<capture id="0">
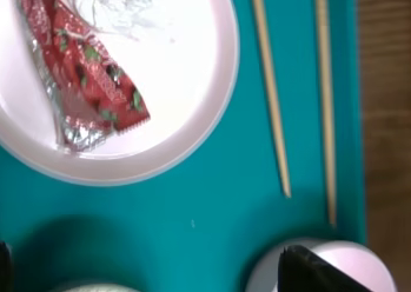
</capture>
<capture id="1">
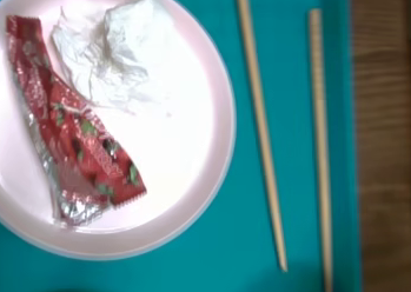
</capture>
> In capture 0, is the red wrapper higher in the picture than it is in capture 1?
yes
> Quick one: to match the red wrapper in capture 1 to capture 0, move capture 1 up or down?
up
